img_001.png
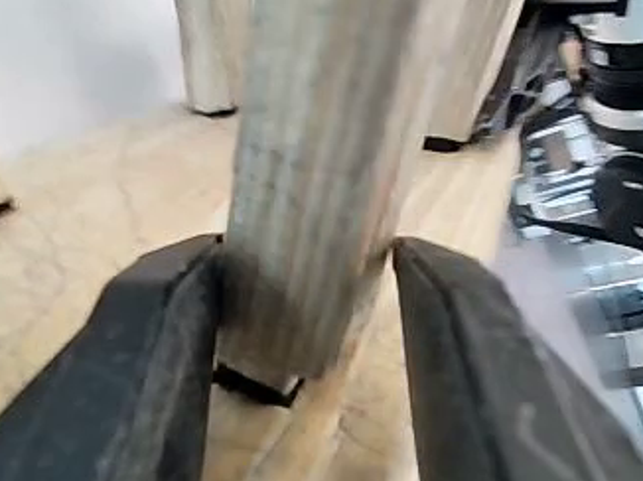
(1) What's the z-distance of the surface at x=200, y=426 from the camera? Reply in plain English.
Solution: The surface at x=200, y=426 has a depth from the camera of 8.2 centimeters.
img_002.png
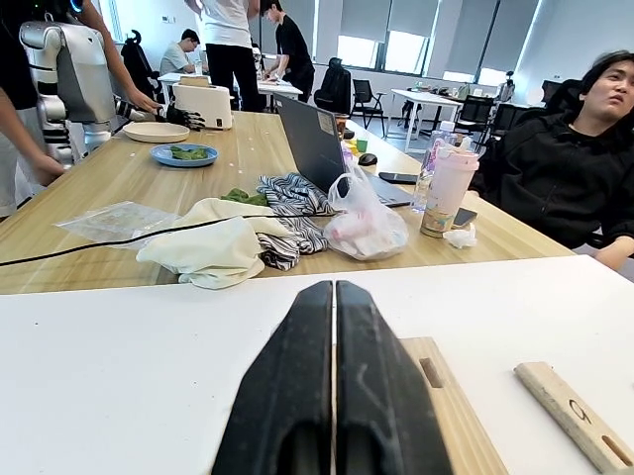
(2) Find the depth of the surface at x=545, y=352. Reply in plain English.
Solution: Relative to the camera, the surface at x=545, y=352 sits at a depth of 39.8 centimeters.
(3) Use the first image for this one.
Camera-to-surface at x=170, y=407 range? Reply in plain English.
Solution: The surface at x=170, y=407 appears at a camera distance of 6.8 centimeters.
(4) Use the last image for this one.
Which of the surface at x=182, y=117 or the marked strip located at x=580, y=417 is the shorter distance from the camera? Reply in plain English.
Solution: Comparing the surface at x=182, y=117 with the marked strip located at x=580, y=417, the nearer to the camera is the marked strip located at x=580, y=417.
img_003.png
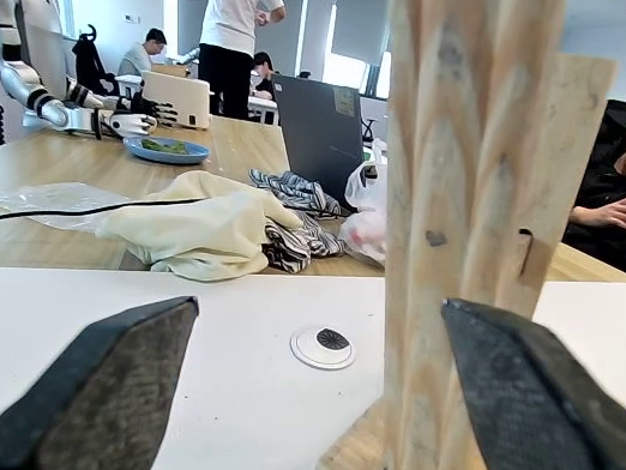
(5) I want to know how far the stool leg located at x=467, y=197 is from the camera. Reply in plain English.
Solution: In camera coordinates, the stool leg located at x=467, y=197 has a depth of 11.3 centimeters.
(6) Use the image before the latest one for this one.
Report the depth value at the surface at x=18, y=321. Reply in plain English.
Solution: The depth of the surface at x=18, y=321 is 34.6 centimeters.
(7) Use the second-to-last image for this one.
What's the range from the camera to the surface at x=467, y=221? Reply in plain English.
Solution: Measured from the camera, the surface at x=467, y=221 is 71.2 centimeters away.
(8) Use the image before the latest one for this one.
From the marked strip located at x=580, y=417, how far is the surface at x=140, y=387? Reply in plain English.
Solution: Straight-line distance, the marked strip located at x=580, y=417 to the surface at x=140, y=387: 44.4 centimeters.
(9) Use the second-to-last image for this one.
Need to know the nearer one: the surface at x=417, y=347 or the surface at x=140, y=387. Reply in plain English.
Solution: In the depth comparison of the surface at x=417, y=347 and the surface at x=140, y=387, the closer one is the surface at x=140, y=387.
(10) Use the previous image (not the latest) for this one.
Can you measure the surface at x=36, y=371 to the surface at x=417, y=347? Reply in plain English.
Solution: The surface at x=36, y=371 and the surface at x=417, y=347 sit about 41.6 centimeters from each other.
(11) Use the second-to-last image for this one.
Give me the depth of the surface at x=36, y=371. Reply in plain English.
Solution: The distance from the camera to the surface at x=36, y=371 is 30.0 centimeters.
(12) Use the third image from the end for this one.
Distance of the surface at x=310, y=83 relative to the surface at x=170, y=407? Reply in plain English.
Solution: From the surface at x=170, y=407 to the surface at x=310, y=83 it is 4.2 centimeters.
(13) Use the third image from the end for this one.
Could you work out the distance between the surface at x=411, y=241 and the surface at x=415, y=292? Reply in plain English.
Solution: The segment joining the surface at x=411, y=241 and the surface at x=415, y=292 has a length of 1.5 centimeters.
